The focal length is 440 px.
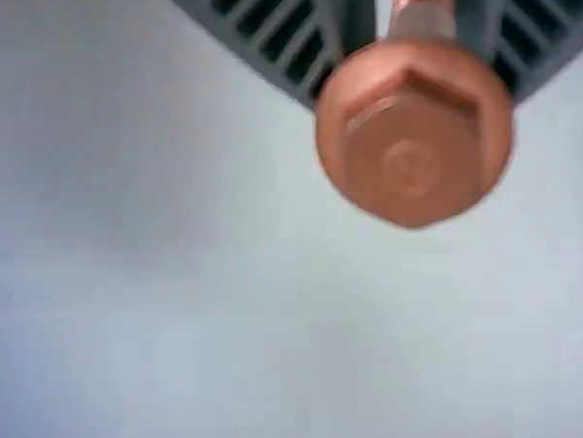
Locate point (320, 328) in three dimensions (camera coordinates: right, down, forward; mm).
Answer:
(18, 66, 271)

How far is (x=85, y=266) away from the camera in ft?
0.854

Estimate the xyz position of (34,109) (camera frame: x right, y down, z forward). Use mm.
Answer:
(-159, -68, 274)

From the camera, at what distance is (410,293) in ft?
0.926

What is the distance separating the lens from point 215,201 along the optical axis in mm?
279

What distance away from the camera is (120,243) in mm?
266

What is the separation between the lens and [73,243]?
262 mm

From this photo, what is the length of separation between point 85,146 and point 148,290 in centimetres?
9.9

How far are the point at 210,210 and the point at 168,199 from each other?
2.7 centimetres

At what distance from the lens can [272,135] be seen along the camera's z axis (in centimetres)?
29.1

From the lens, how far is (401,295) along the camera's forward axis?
28.1 centimetres

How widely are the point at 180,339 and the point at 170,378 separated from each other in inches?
0.86

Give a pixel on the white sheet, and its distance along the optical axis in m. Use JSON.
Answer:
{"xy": [179, 312], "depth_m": 0.263}

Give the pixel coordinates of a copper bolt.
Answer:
(412, 146)

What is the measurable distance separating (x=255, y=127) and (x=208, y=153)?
1.39 inches

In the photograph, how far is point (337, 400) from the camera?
10.37 inches
